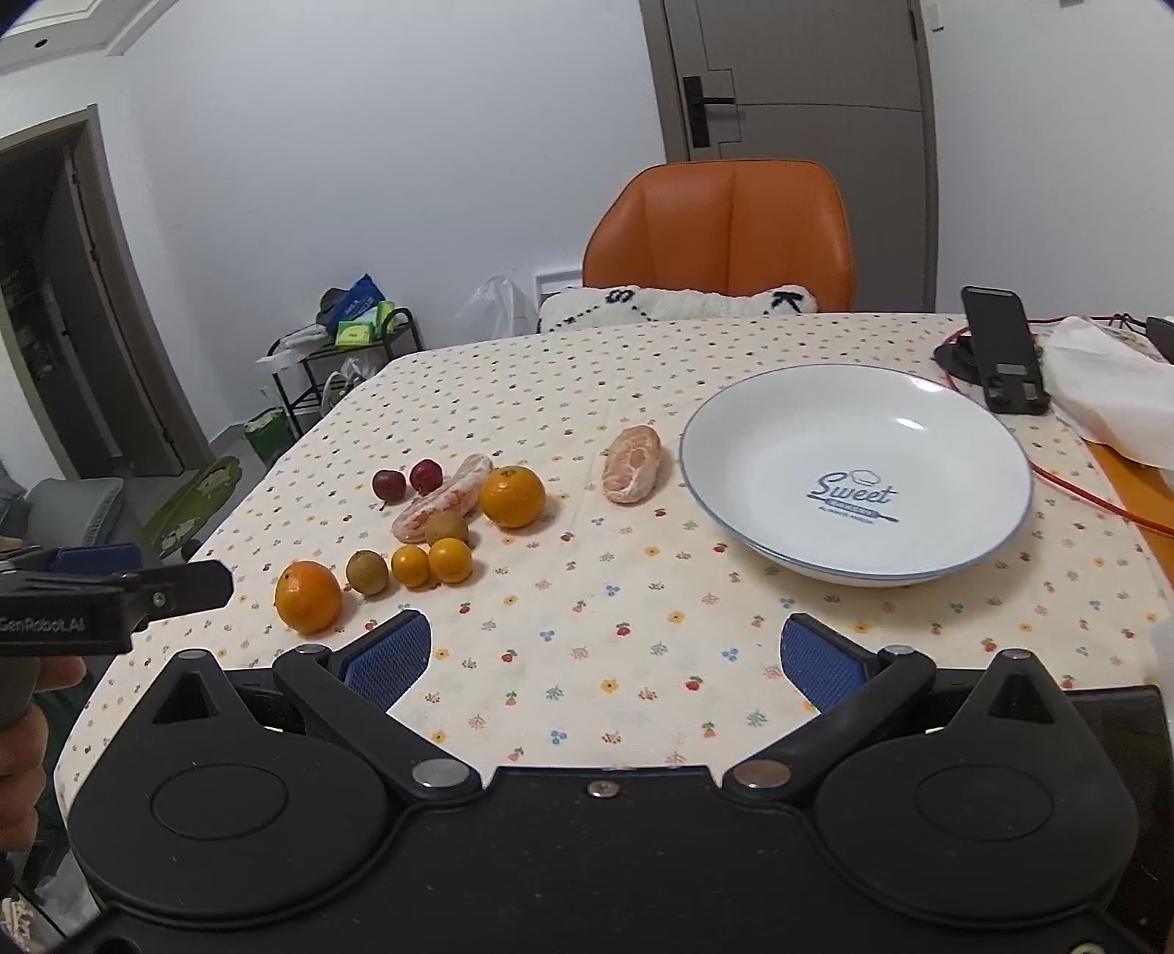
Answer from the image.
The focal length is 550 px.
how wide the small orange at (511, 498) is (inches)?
1.6 in

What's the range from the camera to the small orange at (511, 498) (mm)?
316 mm

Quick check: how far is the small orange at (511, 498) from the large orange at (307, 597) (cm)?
13.2 cm

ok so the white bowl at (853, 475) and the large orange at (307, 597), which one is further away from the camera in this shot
the white bowl

